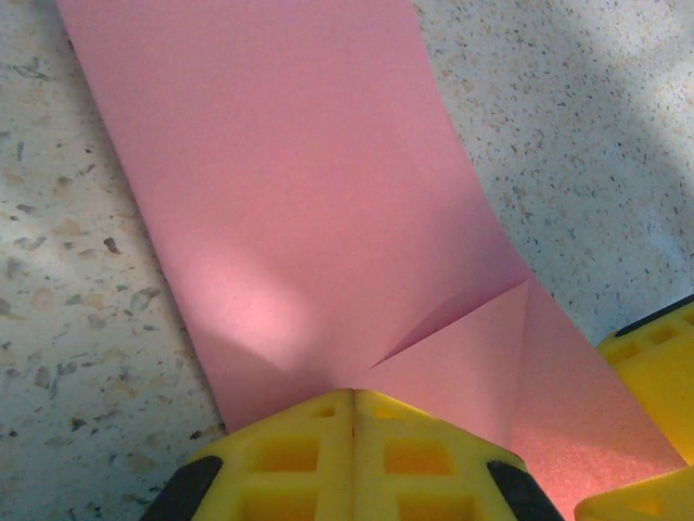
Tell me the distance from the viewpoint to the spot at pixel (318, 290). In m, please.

0.100m.

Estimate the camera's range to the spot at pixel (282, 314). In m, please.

0.094m.

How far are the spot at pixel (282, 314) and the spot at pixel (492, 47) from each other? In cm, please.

12.9cm.

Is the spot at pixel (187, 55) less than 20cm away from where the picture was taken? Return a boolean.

True

